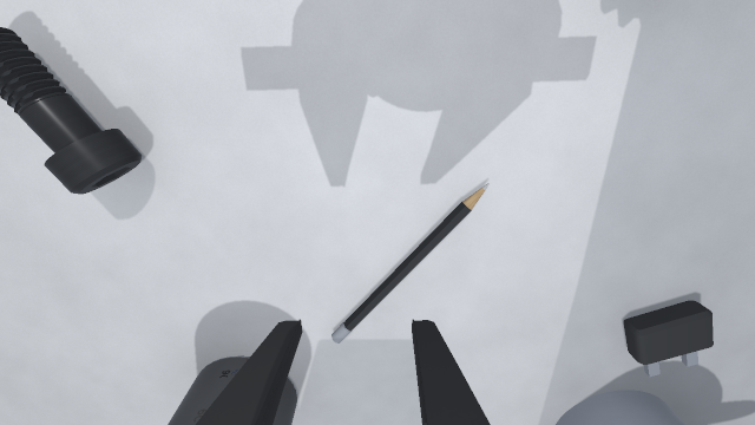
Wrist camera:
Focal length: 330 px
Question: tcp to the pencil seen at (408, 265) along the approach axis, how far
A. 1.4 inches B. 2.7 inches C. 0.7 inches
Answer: B

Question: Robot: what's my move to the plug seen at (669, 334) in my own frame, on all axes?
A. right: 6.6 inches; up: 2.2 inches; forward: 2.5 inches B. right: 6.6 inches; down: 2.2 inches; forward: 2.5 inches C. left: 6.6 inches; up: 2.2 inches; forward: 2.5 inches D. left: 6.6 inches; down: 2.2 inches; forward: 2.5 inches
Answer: B

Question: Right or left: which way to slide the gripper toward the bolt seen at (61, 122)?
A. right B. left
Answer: B

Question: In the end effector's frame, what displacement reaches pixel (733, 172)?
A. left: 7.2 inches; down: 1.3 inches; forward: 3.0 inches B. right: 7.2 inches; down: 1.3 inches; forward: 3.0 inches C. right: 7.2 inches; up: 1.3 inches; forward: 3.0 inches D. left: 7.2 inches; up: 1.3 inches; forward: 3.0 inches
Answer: C

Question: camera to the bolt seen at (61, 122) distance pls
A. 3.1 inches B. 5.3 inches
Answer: B

